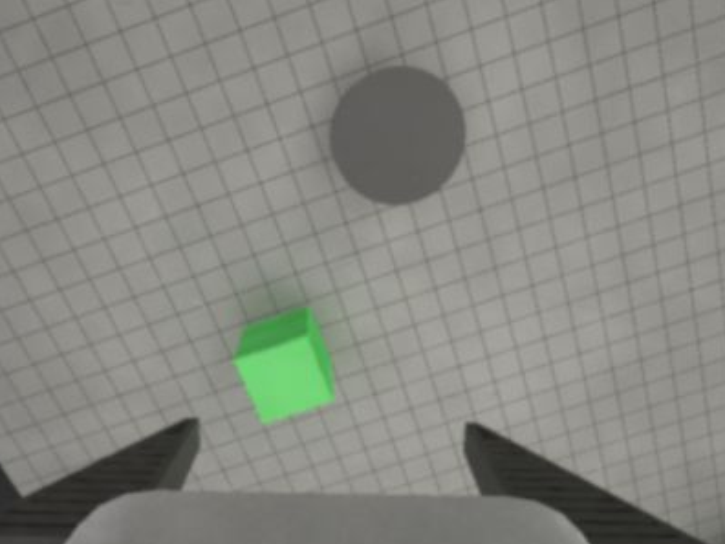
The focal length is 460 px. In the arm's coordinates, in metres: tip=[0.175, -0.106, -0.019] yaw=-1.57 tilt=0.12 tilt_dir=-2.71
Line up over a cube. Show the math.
Cube: at (284, 365)
Where the gripper would land: (325, 331)
Error right in the picture ≈ -0.016 m
Error up in the picture ≈ 0.001 m
Picture right, in the arm's axes = (cos(yaw), sin(yaw)) = (cos(-1.57), sin(-1.57)) = (0.001, -1.000)
Picture up, in the arm's axes = (-sin(yaw), cos(yaw)) = (1.000, 0.001)
Move = error right * picture right + error up * picture up = -0.016 * (0.001, -1.000) + 0.001 * (1.000, 0.001) = (0.001, 0.016) m
Goal = tip + move = (0.175, -0.106) + (0.001, 0.016) = (0.176, -0.090) m
Length of the move = sqrt(0.001^2 + 0.016^2) = 0.016 m
Lined up to begin with (within 0.02 m)? 0.016 < 0.02, so yes
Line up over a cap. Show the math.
Cap: at (398, 134)
Where the gripper would land: (325, 331)
Error right in the picture ≈ 0.027 m
Error up in the picture ≈ 0.086 m
Picture right, in the arm's axes = (cos(yaw), sin(yaw)) = (cos(-1.57), sin(-1.57)) = (0.001, -1.000)
Picture up, in the arm's axes = (-sin(yaw), cos(yaw)) = (1.000, 0.001)
Move = error right * picture right + error up * picture up = 0.027 * (0.001, -1.000) + 0.086 * (1.000, 0.001) = (0.086, -0.027) m
Goal = tip + move = (0.175, -0.106) + (0.086, -0.027) = (0.261, -0.133) m
Length of the move = sqrt(0.086^2 + (-0.027)^2) = 0.090 m
Lined up to begin with (within 0.02 m)? 0.090 >= 0.02, so no
